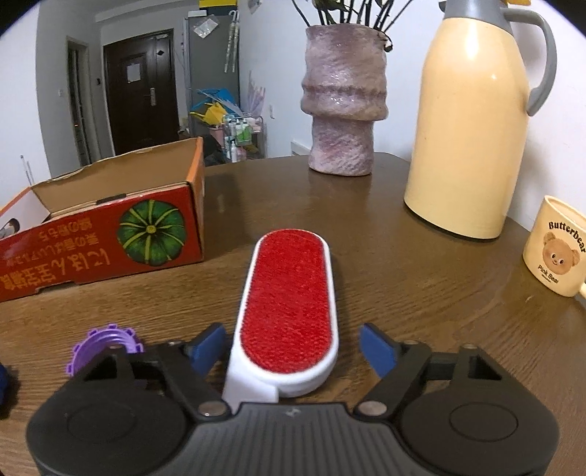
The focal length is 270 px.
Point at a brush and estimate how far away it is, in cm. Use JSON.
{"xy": [289, 304], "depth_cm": 13.8}
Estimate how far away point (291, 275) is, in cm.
15.6
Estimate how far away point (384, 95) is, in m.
0.341
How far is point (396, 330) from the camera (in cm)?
17.0
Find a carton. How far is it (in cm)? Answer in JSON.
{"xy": [110, 220], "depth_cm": 17.5}
